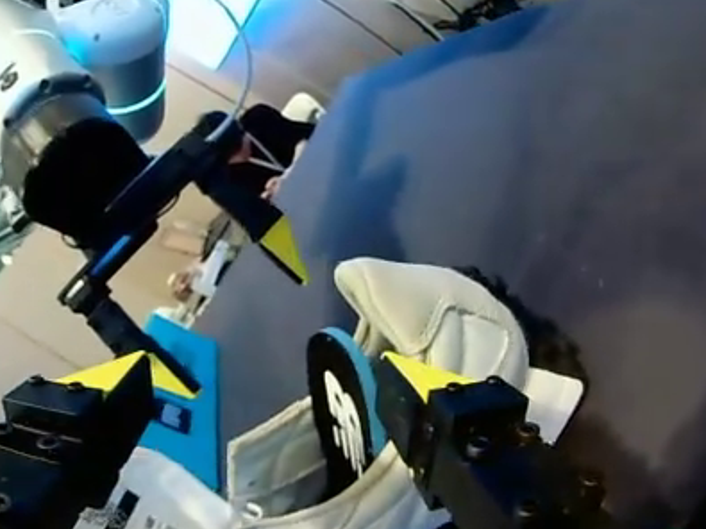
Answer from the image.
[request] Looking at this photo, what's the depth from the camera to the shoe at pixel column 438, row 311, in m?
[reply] The camera is separated from the shoe at pixel column 438, row 311 by 0.133 metres.
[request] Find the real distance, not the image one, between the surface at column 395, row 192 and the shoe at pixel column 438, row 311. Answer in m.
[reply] The surface at column 395, row 192 and the shoe at pixel column 438, row 311 are 0.296 metres apart.
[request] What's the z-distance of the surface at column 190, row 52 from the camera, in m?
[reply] Along the camera's viewing axis, the surface at column 190, row 52 is 1.587 metres out.
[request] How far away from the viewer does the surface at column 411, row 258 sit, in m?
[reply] In camera coordinates, the surface at column 411, row 258 has a depth of 0.331 metres.
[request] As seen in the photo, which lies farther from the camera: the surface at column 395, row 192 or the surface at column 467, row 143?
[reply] Depth comparison of the surface at column 395, row 192 and the surface at column 467, row 143: the farther is the surface at column 395, row 192.
